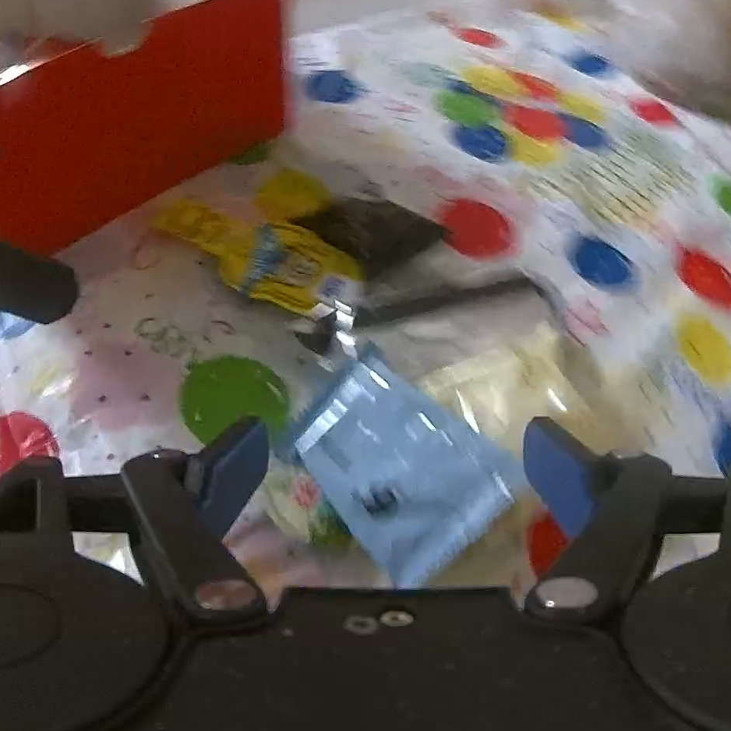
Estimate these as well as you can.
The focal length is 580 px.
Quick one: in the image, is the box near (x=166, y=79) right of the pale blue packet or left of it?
left

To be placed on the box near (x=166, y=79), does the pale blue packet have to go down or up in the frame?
up

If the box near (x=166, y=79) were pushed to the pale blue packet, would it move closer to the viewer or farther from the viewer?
closer

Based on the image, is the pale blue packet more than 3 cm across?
yes

